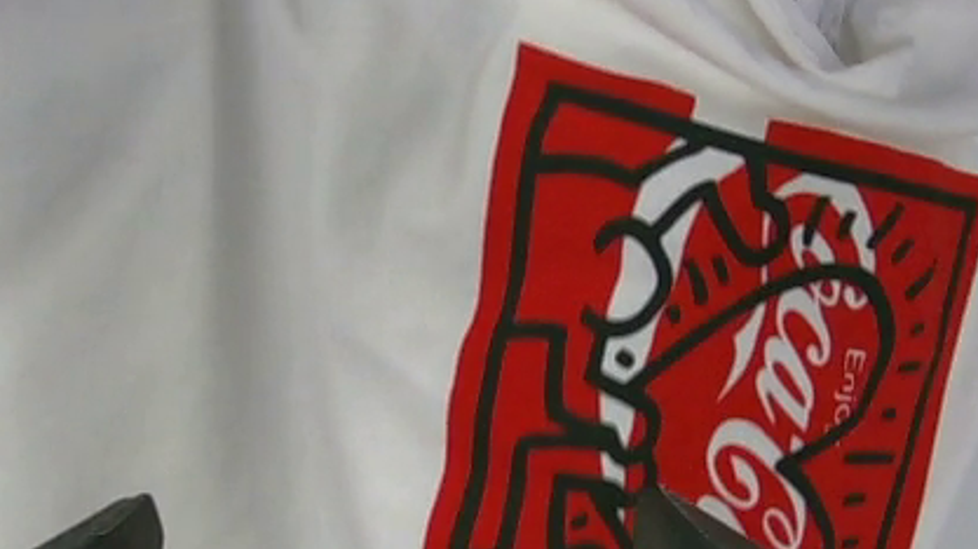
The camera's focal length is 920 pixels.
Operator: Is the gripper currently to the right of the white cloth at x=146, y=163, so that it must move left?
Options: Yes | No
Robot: Yes
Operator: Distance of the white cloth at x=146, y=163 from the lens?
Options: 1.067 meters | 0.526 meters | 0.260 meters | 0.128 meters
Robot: 0.260 meters
